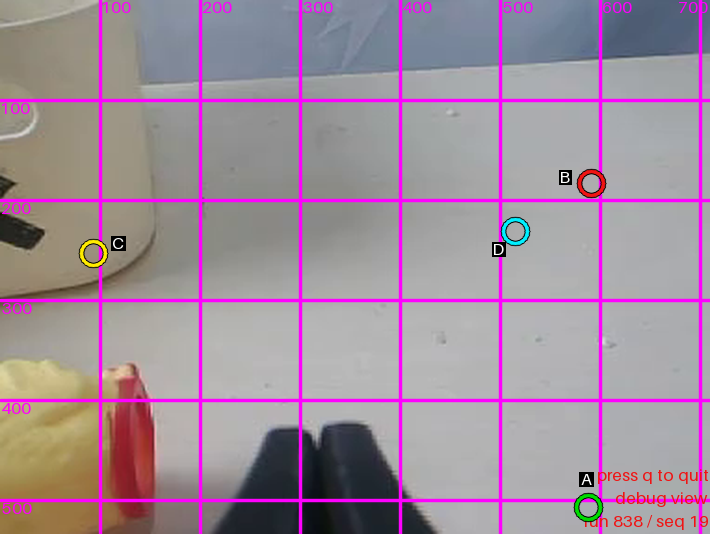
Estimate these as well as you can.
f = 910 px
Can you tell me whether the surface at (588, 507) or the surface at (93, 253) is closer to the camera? surface at (588, 507)
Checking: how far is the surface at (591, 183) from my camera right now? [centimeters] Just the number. 53.6
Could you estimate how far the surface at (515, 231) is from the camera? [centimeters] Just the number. 49.6
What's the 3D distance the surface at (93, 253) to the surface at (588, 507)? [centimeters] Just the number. 24.6
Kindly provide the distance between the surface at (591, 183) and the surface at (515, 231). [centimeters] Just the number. 7.1
